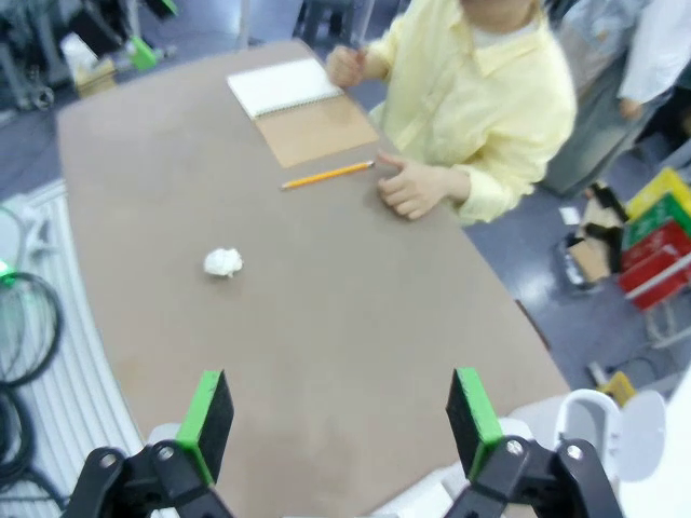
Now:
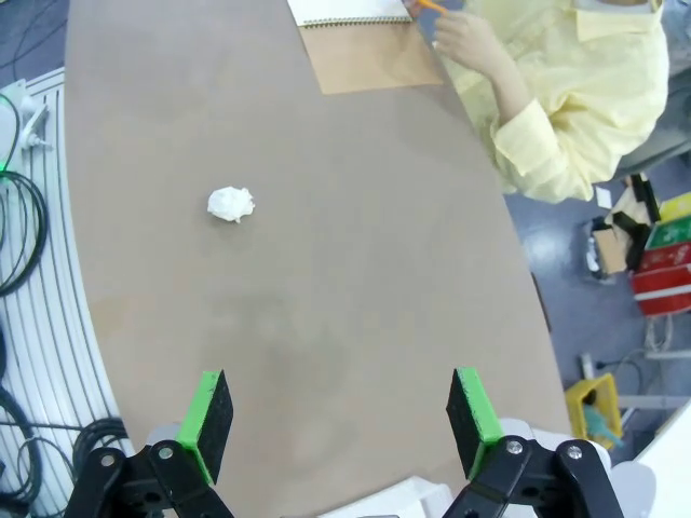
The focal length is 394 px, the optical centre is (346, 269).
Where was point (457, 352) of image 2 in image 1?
[443, 352]
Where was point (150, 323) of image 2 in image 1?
[170, 371]
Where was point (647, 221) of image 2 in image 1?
[617, 224]
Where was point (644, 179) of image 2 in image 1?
[602, 186]
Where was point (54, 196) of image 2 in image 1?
[66, 293]
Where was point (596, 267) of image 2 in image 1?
[579, 279]
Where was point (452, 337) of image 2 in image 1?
[436, 340]
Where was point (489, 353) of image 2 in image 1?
[474, 348]
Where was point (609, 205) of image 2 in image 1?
[576, 220]
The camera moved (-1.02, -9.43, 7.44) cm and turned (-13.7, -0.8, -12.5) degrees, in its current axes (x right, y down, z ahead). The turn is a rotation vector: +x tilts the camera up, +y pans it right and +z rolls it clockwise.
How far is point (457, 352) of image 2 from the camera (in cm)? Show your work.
Same point in image 1: (443, 352)
Lens distortion: small
Corrected for the turn = (443, 352) rotated by (13.7, 0.8, 12.5) degrees = (436, 276)
Parallax in y = 276 - 352 = -76 px
Pixels from centre = 276 - 269 = 7 px
Depth = (focal length * move down - pixels from centre * move ahead) / parallax = (394 * (-9.43) - 7 * 7.44) / (-76) = (-3715.42 - 52.08) / (-76) = -3767.5 / (-76) = 49.6 cm
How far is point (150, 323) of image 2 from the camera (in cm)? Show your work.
Same point in image 1: (170, 371)
Lens distortion: too large to triangulate
Depth by eye ~ 41.5 cm
